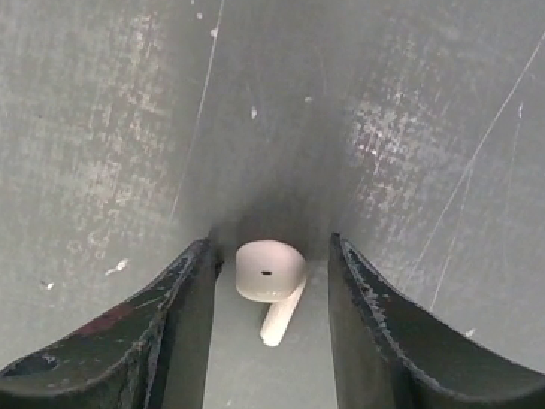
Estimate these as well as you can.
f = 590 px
<question>So how far away from us is the surface at [245, 145] in this picture? In metres, please.</question>
<answer>0.142</answer>
<question>Can you tell how far the surface at [296, 390] is from the camera? In metres, please.</question>
<answer>0.172</answer>
<question>Give an estimate of the distance between the surface at [256, 318] and the surface at [279, 218]. In metres, please.</question>
<answer>0.031</answer>
